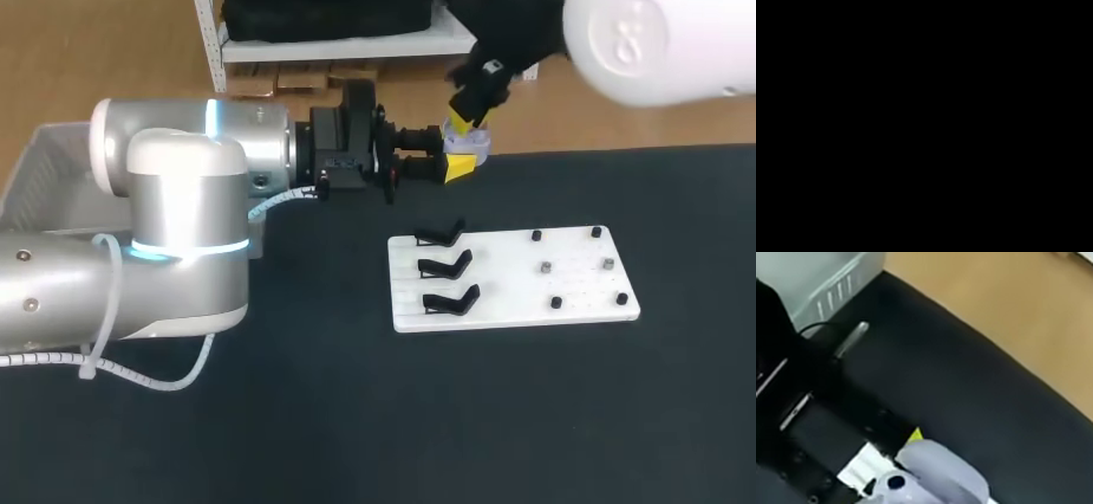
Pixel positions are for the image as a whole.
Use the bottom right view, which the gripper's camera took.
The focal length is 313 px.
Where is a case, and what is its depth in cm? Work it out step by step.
Pixel: (937, 477)
Edge pixels: (933, 493), (958, 456)
Apparent size = √((958 − 933)² + (493 − 456)²) = 45 px
Physical size ≈ 2.0 cm
Distance = focal length × physical size / apparent size = 313 × 2.0 / 45 = 13.9 cm
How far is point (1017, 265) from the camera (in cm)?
146.1
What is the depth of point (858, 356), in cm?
42.0
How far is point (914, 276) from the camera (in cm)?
143.1
